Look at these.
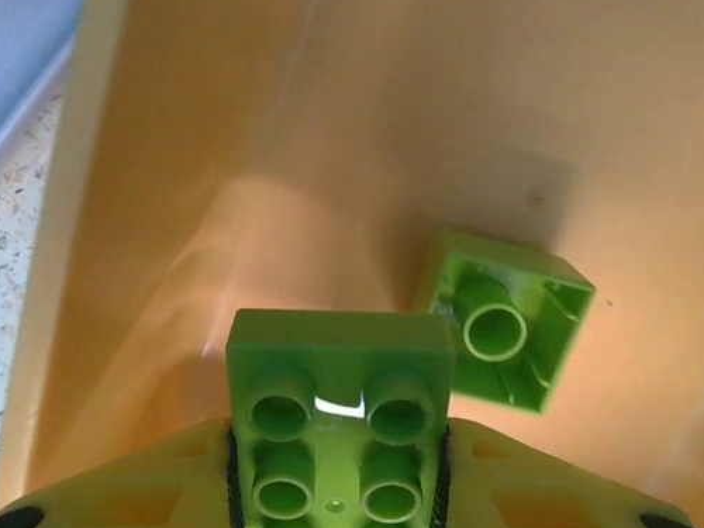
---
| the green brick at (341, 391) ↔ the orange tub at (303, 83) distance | 74 millimetres. |
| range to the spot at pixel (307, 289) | 138 millimetres. |
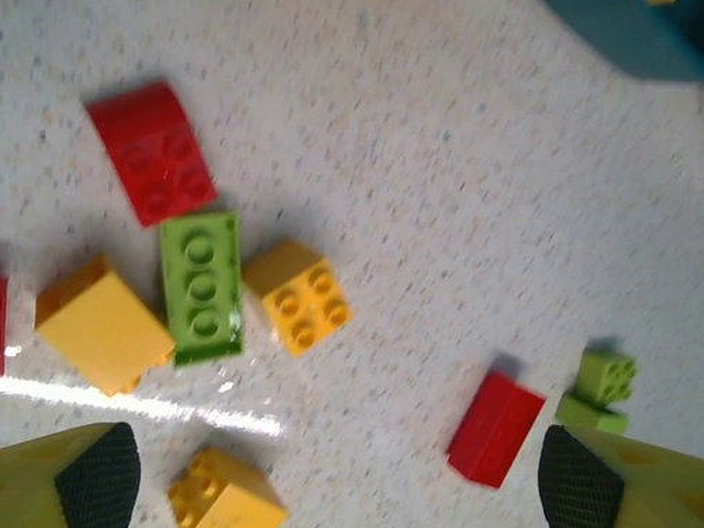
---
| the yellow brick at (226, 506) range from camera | 235 millimetres. |
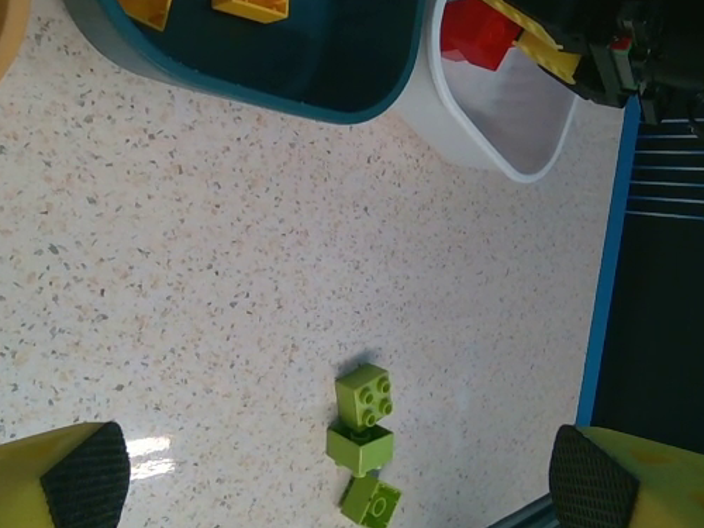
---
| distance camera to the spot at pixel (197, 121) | 267 millimetres. |
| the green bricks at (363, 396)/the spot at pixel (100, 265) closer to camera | The spot at pixel (100, 265). |
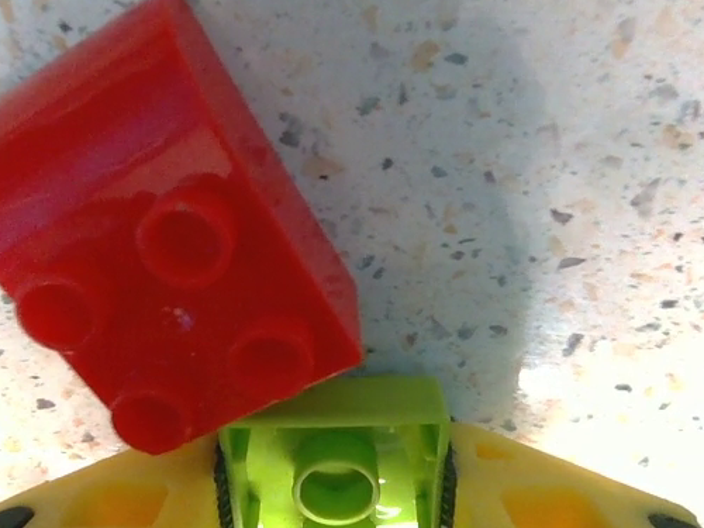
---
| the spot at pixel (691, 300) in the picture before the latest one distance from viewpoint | 633 millimetres. |
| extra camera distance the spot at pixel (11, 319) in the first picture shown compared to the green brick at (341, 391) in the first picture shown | 71 millimetres. |
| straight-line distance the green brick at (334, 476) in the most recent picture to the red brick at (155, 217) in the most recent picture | 50 millimetres. |
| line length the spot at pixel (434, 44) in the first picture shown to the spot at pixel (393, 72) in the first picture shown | 11 millimetres. |
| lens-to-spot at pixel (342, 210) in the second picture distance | 262 millimetres. |
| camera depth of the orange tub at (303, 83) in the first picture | 121 millimetres. |
